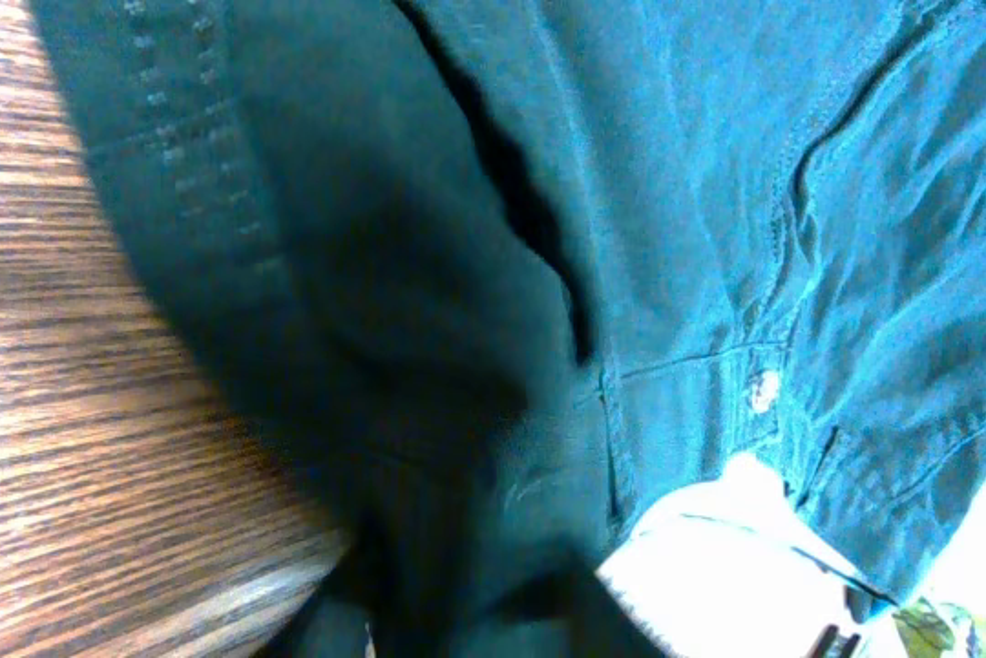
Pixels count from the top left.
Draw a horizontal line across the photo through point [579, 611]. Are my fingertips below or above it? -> above
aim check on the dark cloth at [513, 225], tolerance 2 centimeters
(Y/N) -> N
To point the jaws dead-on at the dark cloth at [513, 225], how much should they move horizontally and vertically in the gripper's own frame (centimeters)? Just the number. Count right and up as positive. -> 1.0, 3.8
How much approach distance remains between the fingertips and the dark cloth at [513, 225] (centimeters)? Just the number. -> 4.7
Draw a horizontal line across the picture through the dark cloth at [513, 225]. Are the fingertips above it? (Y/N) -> N
